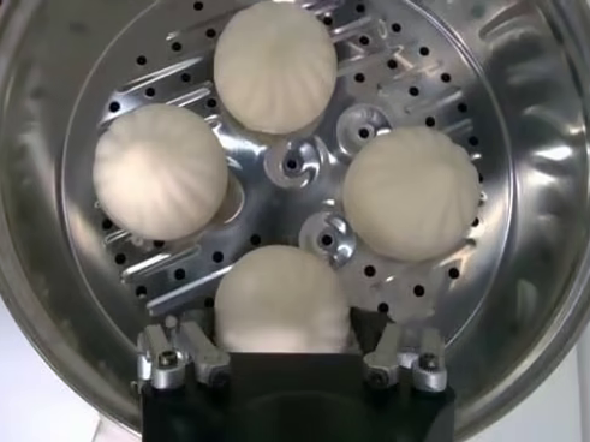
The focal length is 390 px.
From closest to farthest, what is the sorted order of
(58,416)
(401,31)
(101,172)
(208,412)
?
(208,412), (101,172), (401,31), (58,416)

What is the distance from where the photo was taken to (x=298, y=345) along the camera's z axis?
8.39 inches

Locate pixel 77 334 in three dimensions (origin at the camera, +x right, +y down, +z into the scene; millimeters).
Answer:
(-101, 53, 175)

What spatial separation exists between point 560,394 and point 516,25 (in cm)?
34.1

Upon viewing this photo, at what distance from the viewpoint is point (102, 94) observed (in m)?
0.243

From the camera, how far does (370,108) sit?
0.260 metres

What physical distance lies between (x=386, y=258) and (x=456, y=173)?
0.210 feet

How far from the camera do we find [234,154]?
0.816 feet

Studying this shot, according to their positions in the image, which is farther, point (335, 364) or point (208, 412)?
point (335, 364)

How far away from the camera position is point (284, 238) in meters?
0.243

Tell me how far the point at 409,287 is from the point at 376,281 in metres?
0.020

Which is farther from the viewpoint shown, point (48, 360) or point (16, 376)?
point (16, 376)

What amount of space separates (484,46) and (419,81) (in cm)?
4.1

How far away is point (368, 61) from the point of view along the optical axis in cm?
26.5

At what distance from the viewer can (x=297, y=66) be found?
0.224m

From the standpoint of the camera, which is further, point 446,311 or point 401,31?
point 401,31

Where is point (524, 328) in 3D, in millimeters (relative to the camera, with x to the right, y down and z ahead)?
(104, 49, 185)

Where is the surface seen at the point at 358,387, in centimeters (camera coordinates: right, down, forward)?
(2.3, 6.0, 14.4)

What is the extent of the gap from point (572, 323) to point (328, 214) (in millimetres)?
130

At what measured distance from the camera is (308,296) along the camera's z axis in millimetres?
220

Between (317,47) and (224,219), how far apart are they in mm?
115

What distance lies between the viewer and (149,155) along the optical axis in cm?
19.6

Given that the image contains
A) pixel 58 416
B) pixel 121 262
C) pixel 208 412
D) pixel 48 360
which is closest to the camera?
pixel 208 412
